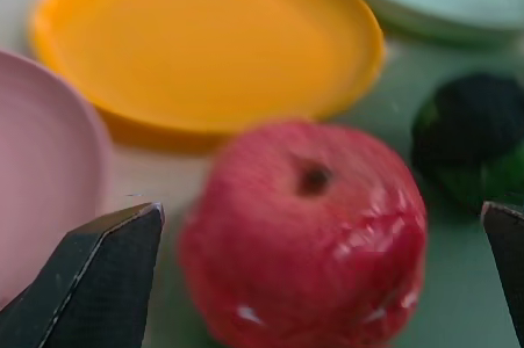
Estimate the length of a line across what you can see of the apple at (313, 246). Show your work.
Actual span ≈ 6.7 cm
Edges: (182, 233), (425, 257)
Span in the image = √((425 − 182)² + (257 − 233)²) = 244 px
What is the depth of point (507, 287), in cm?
9.3
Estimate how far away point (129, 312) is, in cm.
7.9
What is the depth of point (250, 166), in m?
0.122
